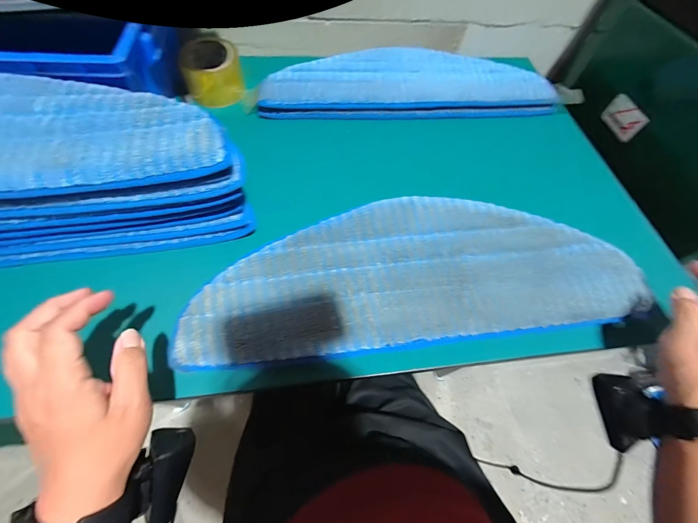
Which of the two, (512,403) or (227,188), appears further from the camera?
(512,403)

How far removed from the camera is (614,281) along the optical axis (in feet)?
1.109

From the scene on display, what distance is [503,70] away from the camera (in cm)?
57.0

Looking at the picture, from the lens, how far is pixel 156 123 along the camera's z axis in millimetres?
298

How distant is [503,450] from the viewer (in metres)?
0.936

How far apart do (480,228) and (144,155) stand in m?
0.357

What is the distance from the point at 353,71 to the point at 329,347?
1.531ft

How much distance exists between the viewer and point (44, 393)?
0.182 meters

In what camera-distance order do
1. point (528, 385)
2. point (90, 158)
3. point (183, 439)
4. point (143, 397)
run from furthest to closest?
point (528, 385) → point (90, 158) → point (183, 439) → point (143, 397)

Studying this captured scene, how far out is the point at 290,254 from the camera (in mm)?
323

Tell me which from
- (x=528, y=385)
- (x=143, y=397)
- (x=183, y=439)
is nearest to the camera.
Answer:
(x=143, y=397)

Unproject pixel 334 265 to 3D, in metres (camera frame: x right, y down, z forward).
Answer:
(-0.016, 0.004, 0.322)

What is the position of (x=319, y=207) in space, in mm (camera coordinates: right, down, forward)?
(-70, -128, 712)

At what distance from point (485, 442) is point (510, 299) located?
0.874 m

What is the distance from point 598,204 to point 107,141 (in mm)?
694

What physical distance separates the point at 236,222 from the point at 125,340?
0.180m

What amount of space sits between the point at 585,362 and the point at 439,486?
991mm

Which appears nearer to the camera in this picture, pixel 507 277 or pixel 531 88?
pixel 507 277

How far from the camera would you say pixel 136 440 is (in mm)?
205

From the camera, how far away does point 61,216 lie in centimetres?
31.0

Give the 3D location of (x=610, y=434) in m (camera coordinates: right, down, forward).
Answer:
(0.272, 0.179, 0.313)

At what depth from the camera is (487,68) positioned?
1.874ft
